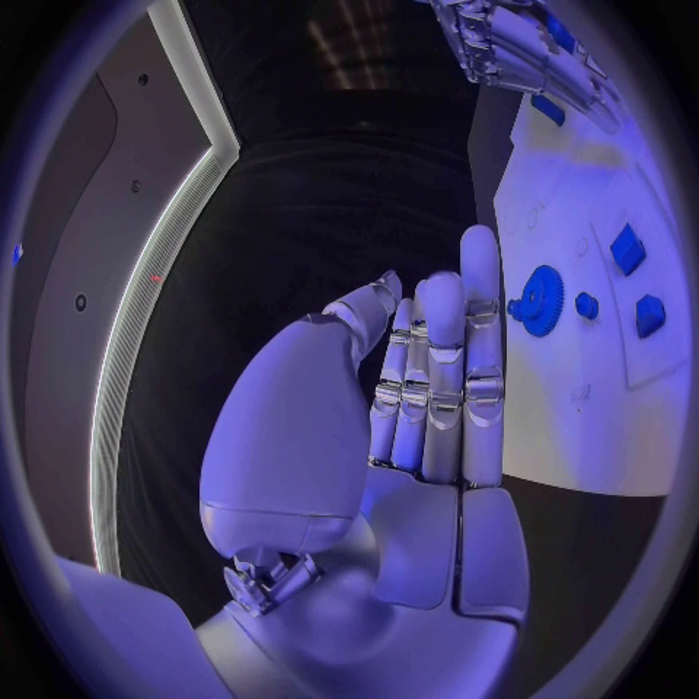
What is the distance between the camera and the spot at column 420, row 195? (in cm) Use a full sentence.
The spot at column 420, row 195 is at a depth of 80.6 cm.
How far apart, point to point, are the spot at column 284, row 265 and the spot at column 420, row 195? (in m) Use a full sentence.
The segment joining the spot at column 284, row 265 and the spot at column 420, row 195 has a length of 0.680 m.
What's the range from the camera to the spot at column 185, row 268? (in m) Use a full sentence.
In this image, the depth of the spot at column 185, row 268 is roughly 0.884 m.
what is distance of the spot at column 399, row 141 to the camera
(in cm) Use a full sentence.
From the lens, the spot at column 399, row 141 is about 94.5 cm away.
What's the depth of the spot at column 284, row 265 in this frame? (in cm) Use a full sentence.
Measured from the camera, the spot at column 284, row 265 is 77.8 cm away.
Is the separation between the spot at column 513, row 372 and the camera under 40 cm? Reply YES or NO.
YES
